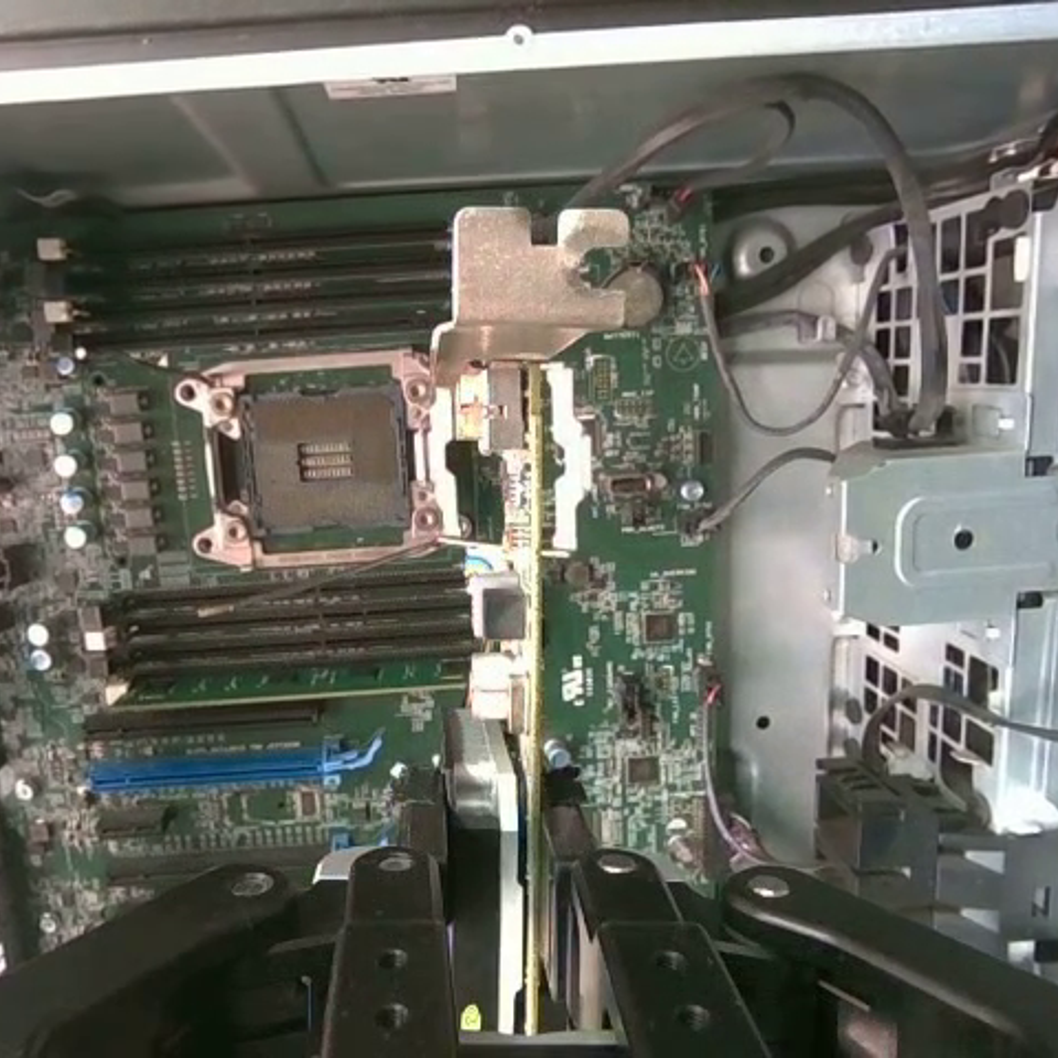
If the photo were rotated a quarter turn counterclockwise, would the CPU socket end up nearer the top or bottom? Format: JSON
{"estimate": "bottom"}

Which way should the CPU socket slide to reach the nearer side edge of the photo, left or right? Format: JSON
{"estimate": "left"}

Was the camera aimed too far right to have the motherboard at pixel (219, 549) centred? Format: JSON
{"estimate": "yes"}

